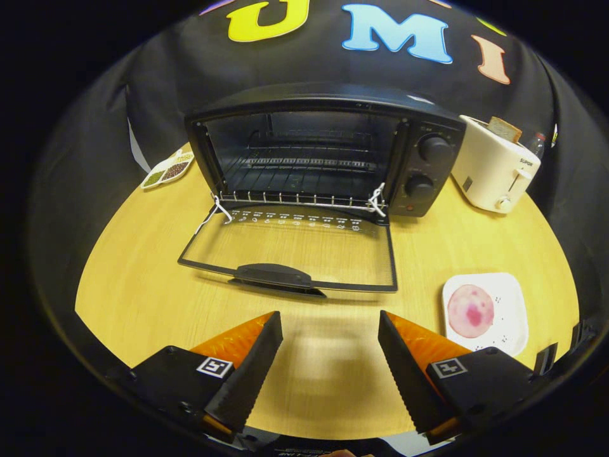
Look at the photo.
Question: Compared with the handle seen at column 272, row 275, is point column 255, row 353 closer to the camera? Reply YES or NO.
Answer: YES

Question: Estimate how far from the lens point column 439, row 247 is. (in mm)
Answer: Looks like 263 mm.

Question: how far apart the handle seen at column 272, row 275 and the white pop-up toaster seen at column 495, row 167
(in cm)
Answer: I'd say 40.0 cm.

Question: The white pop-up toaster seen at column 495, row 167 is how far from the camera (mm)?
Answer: The camera is 226 mm from the white pop-up toaster seen at column 495, row 167.

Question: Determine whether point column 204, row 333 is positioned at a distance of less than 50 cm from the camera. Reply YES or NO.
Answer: YES

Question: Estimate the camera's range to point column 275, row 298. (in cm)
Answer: Depth: 24.0 cm.

